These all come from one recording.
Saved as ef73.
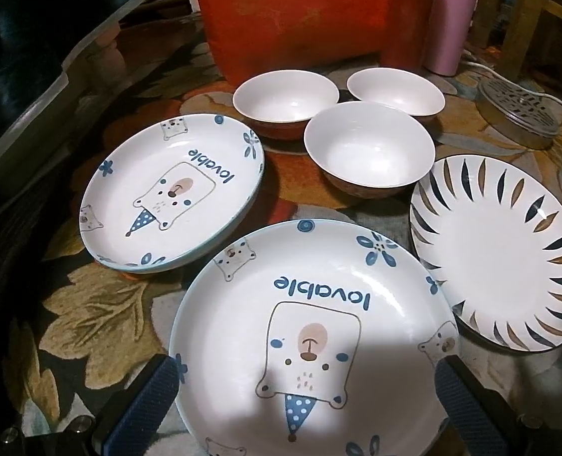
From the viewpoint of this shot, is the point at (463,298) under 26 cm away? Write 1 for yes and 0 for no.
1
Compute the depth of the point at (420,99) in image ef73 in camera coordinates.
Around 31.5 cm.
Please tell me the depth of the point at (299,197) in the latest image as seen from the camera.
Around 28.1 cm.
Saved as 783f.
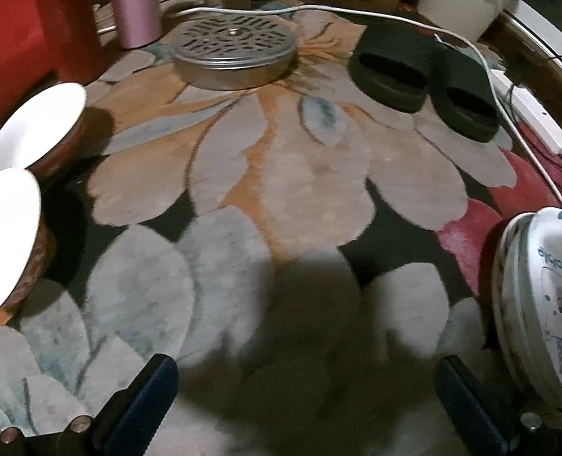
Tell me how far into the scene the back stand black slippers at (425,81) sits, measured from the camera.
Around 29.9 cm.
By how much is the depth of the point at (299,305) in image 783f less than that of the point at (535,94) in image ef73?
20.9 cm.
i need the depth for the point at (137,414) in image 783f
Around 7.3 cm.
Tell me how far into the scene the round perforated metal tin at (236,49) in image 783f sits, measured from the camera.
Around 27.0 cm.
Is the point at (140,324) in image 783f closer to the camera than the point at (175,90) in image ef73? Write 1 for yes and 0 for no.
1
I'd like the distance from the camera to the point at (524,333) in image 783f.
Around 15.2 cm.
